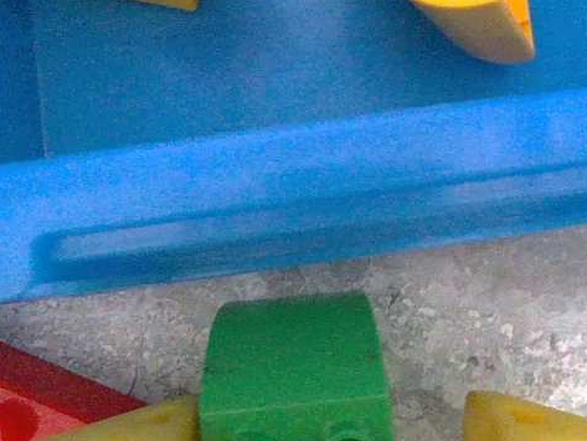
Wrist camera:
what is distance between the blue tray at (x=339, y=205) and the spot at (x=585, y=27)
roughly 9.0 centimeters
Tell me the distance between the green lego at (x=294, y=385) and the spot at (x=401, y=347).
approx 3.7 centimeters
distance from the spot at (x=85, y=109) to the spot at (x=325, y=317)?
I get 7.0 centimeters.
How far off is the spot at (x=354, y=231) from the spot at (x=27, y=129)?
About 7.8 centimeters, straight-line.
Check whether the distance from the camera to the green lego at (x=294, y=385) is below 20 centimeters.
Yes
How far away from the viewer does the blue tray at (x=339, y=205) sit?
5.5 centimeters, roughly.
At what distance from the camera does the spot at (x=27, y=129) appear?
It's roughly 10.6 centimeters from the lens.
